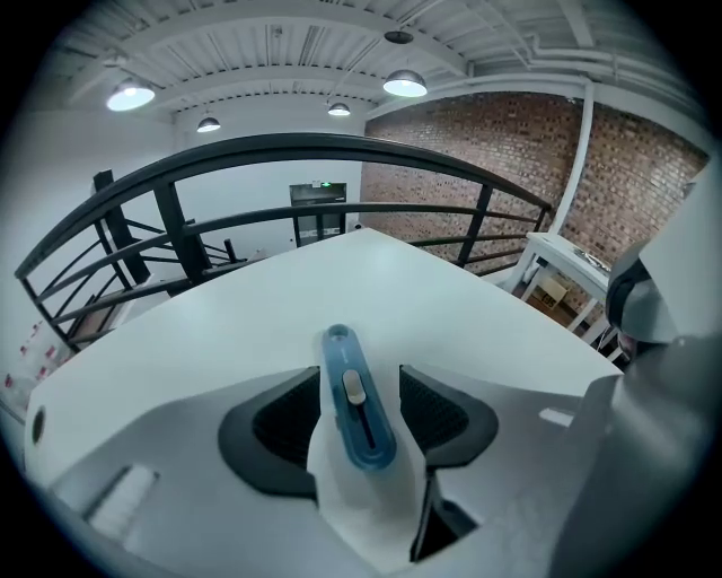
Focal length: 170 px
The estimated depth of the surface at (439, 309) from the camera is 20 centimeters.
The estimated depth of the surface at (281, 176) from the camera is 456 centimeters.
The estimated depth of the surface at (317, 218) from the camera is 633 centimeters.
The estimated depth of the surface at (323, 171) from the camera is 505 centimeters.
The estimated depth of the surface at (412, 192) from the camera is 370 centimeters.
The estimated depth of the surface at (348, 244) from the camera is 32 centimeters.
